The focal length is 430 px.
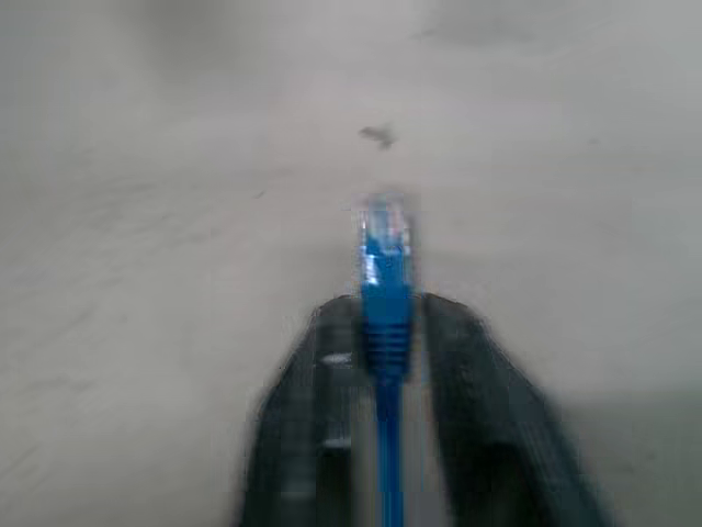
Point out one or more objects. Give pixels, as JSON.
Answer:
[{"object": "blue cable", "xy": [384, 275]}]

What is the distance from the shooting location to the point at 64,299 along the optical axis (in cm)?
9.9

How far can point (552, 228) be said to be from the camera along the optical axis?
10.7 cm

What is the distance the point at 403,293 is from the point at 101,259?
0.232 feet

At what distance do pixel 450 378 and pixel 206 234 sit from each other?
0.214 feet

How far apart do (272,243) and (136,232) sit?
0.03 m

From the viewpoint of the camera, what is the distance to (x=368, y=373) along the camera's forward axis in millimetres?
93

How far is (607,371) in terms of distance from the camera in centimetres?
9.8

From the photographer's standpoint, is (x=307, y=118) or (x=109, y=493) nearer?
(x=109, y=493)

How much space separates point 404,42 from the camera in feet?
0.38

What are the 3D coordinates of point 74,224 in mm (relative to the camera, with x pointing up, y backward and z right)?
(9, -103, -65)

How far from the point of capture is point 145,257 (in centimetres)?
10.2

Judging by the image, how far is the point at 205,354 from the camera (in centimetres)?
9.6

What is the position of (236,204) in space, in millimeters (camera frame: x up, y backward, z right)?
(14, -106, -27)

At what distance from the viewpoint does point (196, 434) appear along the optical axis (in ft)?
0.30
